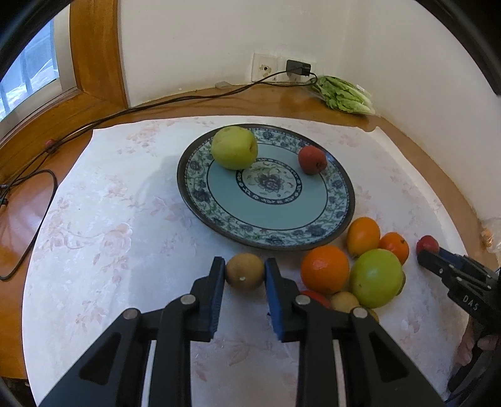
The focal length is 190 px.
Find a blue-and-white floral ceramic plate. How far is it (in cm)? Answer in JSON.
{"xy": [266, 205], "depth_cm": 16.7}
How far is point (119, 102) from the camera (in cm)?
28.3
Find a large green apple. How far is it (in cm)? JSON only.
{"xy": [376, 276], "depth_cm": 9.9}
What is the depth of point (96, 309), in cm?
9.8
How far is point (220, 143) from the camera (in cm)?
16.2
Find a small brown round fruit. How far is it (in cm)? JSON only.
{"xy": [244, 273], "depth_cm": 10.7}
